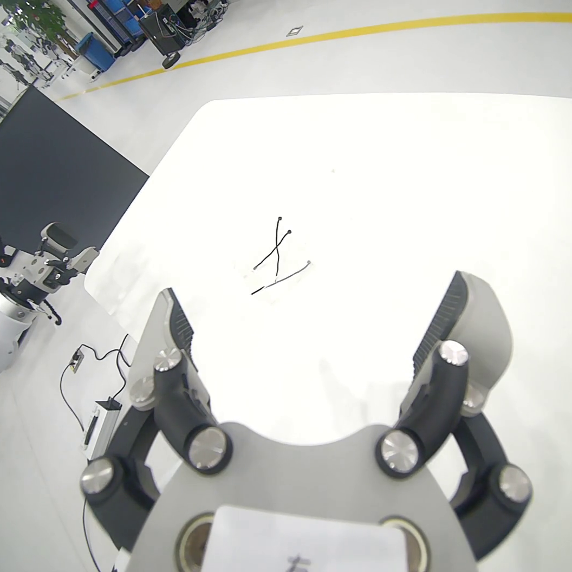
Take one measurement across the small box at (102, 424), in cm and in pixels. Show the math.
Physical span ≈ 33.6 cm
Endpoints: (88, 460), (113, 398)
Span in the image = √((113 − 88)² + (460 − 398)²) = 67 px
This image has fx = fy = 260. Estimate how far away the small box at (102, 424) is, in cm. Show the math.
Depth = focal length × physical span / span in the image = 260 × 33.6 / 67 = 130.4 cm
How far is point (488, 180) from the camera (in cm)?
33.1
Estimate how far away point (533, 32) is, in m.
1.163
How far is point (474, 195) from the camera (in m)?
0.331
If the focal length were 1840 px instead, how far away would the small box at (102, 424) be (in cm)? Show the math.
Depth = focal length × physical span / span in the image = 1840 × 33.6 / 67 = 922.7 cm
